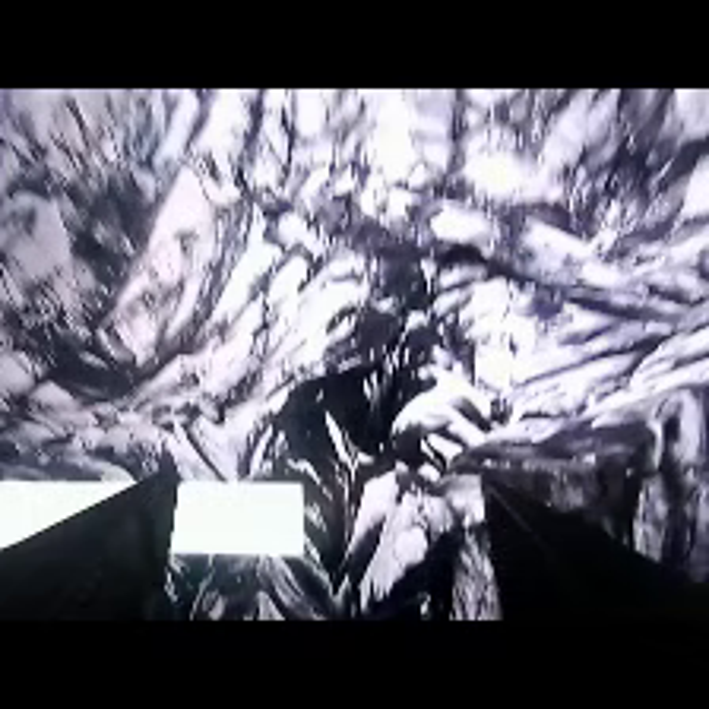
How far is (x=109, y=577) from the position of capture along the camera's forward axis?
129 mm

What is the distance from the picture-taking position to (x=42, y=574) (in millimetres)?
109

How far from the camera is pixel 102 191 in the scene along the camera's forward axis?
43.7 centimetres

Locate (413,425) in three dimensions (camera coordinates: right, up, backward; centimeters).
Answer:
(6.0, -1.8, -41.6)

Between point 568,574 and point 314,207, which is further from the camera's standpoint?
point 314,207

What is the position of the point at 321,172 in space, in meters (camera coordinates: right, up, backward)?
(0.007, 0.125, -0.411)

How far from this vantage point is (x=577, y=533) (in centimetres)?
13.2

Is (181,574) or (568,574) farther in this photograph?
(181,574)

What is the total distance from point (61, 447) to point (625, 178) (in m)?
0.36

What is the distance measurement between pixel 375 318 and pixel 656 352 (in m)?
0.15

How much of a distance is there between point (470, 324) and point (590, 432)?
0.288 feet

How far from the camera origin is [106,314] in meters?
0.44

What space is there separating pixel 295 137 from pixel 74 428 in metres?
0.22

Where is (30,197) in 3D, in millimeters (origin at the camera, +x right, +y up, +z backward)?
(-170, 120, -446)

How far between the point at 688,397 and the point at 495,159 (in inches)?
6.42

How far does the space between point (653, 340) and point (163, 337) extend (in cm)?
27.6

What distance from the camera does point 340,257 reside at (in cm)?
41.4

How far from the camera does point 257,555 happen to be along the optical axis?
1.441ft

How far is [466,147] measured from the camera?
0.39 m

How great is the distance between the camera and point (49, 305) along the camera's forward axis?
1.477 feet

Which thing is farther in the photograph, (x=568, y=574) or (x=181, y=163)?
(x=181, y=163)
